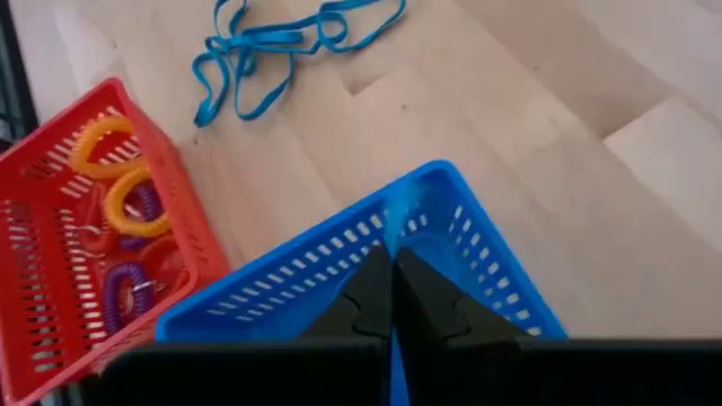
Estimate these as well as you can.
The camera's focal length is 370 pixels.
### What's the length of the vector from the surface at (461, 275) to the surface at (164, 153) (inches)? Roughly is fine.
8 inches

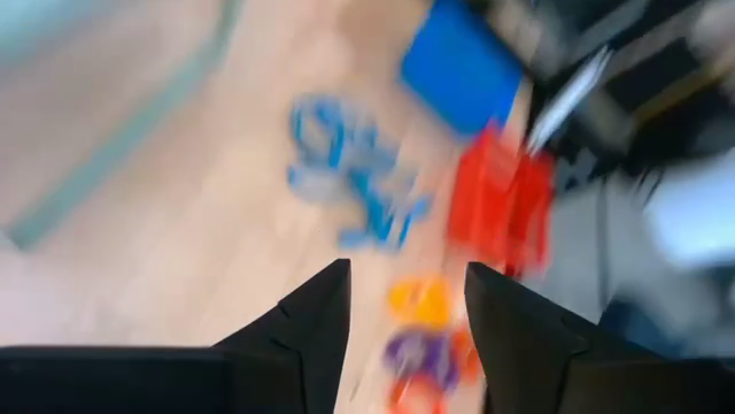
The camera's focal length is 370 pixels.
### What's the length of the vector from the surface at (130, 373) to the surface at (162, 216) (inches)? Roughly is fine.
10 inches

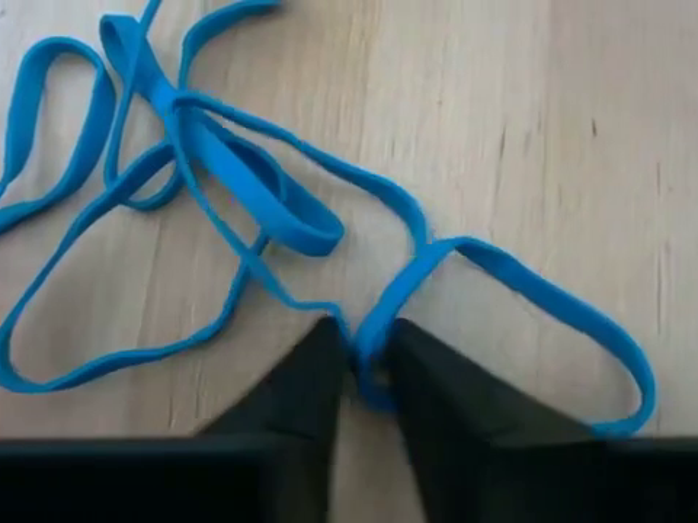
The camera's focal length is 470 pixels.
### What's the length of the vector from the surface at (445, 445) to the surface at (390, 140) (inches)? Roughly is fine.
3 inches

